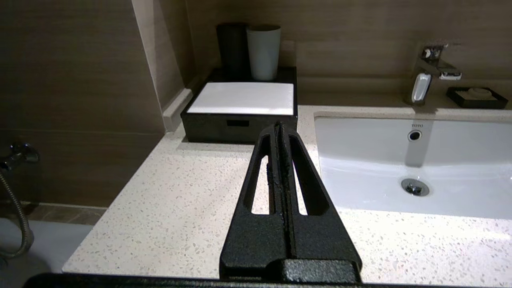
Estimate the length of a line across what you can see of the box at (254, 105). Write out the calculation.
Real span ≈ 21.1 cm
Edges: (185, 108), (297, 104)
Apparent span = √((297 - 185)² + (108 - 104)²) = 112 px
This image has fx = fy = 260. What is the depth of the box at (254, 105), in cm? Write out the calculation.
Distance = focal length × real span / apparent span = 260 × 21.1 / 112 = 49.0 cm
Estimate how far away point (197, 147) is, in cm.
50.0
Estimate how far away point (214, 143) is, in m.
0.508
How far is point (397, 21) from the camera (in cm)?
58.3
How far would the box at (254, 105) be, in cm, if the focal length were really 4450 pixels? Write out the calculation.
Distance = focal length × real span / apparent span = 4450 × 21.1 / 112 = 838.3 cm
